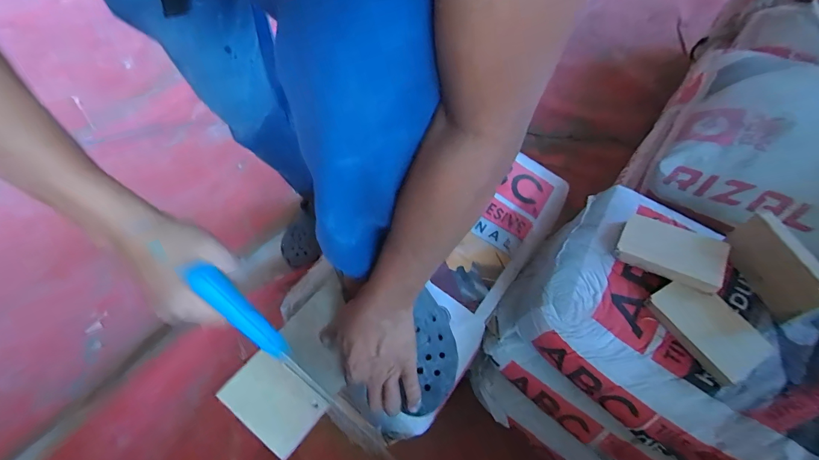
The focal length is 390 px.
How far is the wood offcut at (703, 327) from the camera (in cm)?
45.2
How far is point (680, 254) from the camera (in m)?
0.487
